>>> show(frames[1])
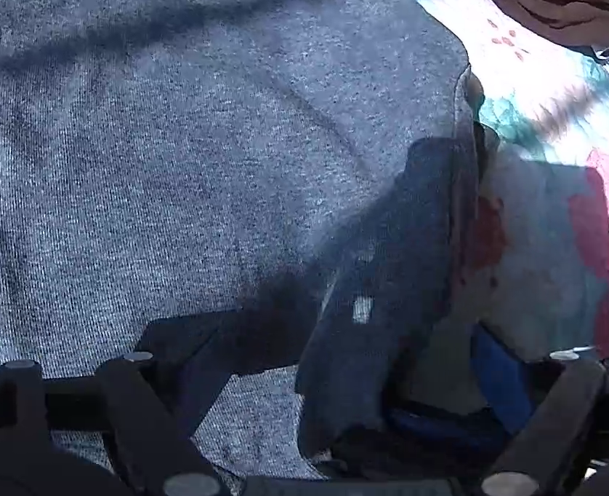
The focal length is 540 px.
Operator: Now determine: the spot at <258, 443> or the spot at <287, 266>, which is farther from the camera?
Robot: The spot at <287, 266> is more distant.
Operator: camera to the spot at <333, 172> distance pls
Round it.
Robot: 21 centimeters, roughly.
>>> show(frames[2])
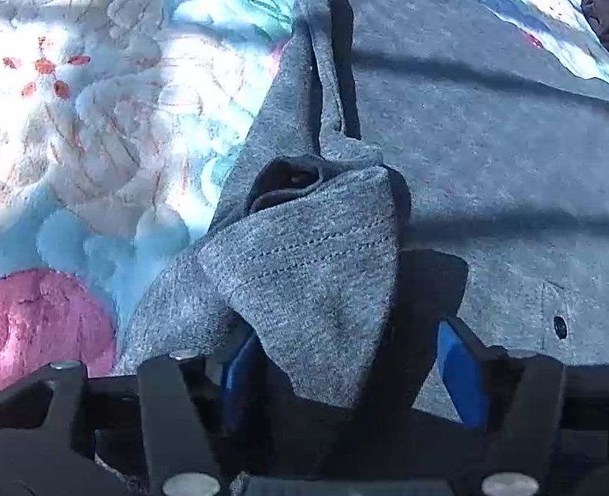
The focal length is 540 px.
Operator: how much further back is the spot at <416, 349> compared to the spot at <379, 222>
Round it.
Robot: Roughly 4 centimeters.
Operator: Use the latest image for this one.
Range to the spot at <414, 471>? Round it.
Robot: Maybe 17 centimeters.
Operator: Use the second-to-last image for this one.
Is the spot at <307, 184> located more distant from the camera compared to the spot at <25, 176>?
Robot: Yes
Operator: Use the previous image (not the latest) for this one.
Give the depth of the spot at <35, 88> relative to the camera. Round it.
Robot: About 17 centimeters from the camera.
